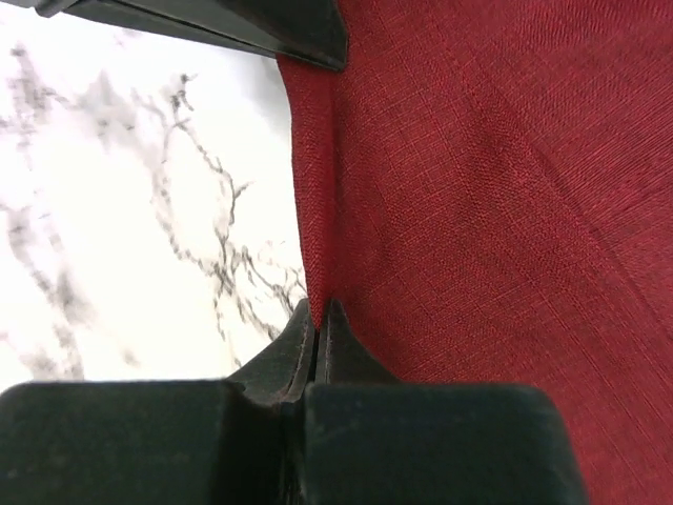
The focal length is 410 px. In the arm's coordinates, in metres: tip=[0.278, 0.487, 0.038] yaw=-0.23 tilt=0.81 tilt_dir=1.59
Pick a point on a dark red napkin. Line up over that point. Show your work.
Dark red napkin: pixel (485, 158)
Spot straight below the gripper: (334, 299)
Offset right in the image ≈ 0.056 m
Offset up in the image ≈ 0.052 m
Image right, in the arm's axes = (cos(yaw), sin(yaw)) = (cos(-0.23), sin(-0.23)) = (0.974, -0.228)
Image up, in the arm's axes = (-sin(yaw), cos(yaw)) = (0.228, 0.974)
Move = offset right * image right + offset up * image up = 0.056 * (0.974, -0.228) + 0.052 * (0.228, 0.974) = (0.066, 0.038) m
Target = tip + move = (0.278, 0.487) + (0.066, 0.038) = (0.344, 0.525) m
Length of the move = sqrt(0.066^2 + 0.038^2) = 0.076 m
Lined up to begin with (within 0.02 m)? 0.076 >= 0.02, so no
